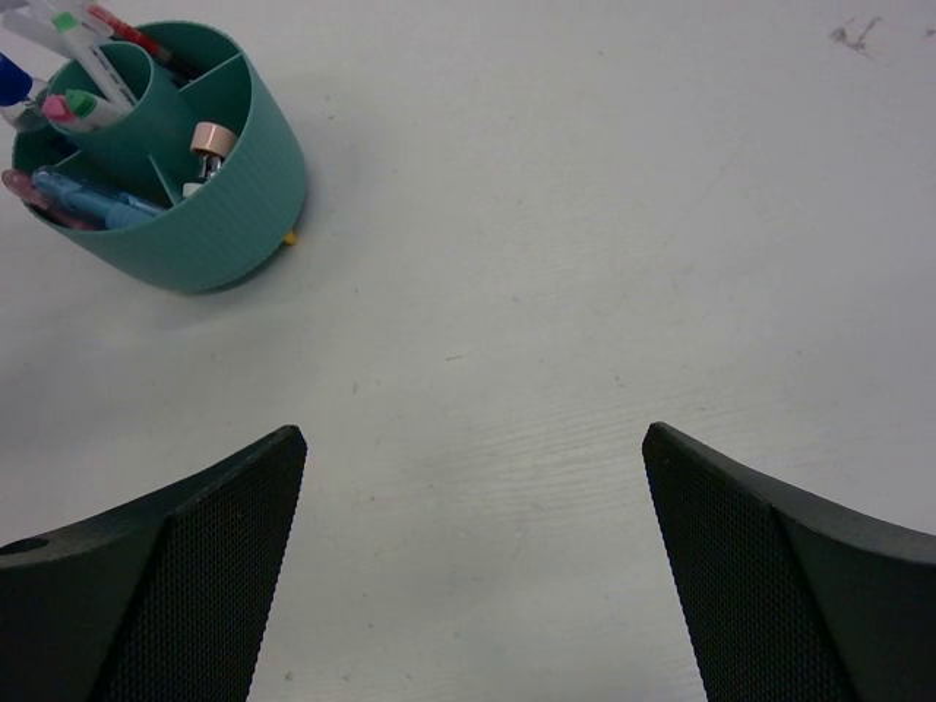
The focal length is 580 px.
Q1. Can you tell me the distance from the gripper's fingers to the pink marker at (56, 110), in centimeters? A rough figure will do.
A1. 27

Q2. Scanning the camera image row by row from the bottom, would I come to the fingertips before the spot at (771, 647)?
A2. No

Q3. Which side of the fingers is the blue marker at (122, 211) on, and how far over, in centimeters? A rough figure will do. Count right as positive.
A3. -19

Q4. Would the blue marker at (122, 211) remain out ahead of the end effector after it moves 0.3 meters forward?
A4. No

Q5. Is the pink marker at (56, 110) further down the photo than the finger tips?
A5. No

